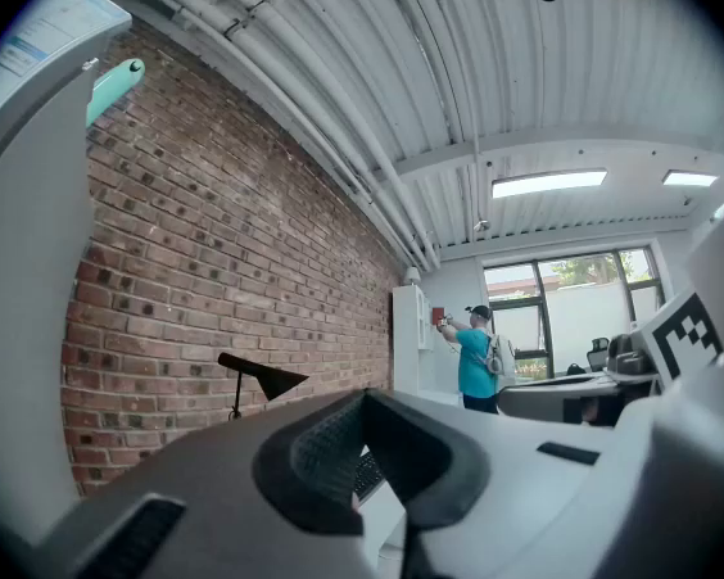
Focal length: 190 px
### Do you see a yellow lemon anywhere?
No

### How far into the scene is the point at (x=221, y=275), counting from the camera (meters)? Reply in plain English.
I'd say 0.646m.

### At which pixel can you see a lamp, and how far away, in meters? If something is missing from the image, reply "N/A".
(x=266, y=378), 0.535m

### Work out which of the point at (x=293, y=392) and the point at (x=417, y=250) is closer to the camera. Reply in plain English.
The point at (x=293, y=392), by the look of it.

